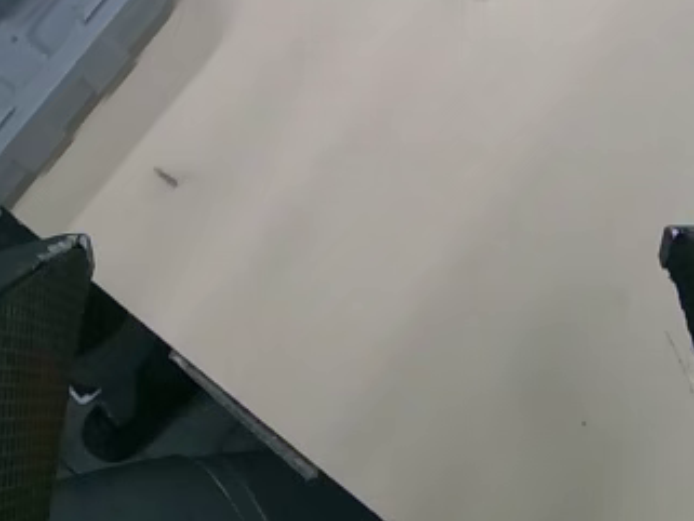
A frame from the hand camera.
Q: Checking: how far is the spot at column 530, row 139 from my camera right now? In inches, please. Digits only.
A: 8.3
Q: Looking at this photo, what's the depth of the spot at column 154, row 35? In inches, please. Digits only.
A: 9.0
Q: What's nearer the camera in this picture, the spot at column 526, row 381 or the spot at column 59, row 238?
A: spot at column 59, row 238
